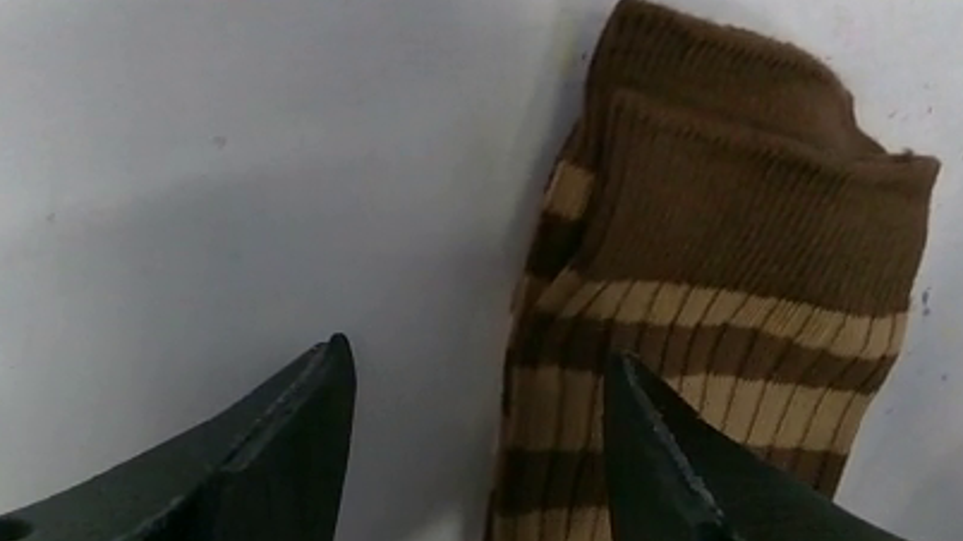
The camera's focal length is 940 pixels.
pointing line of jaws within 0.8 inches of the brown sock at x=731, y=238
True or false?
false
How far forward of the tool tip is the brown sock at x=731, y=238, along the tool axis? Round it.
3 centimeters
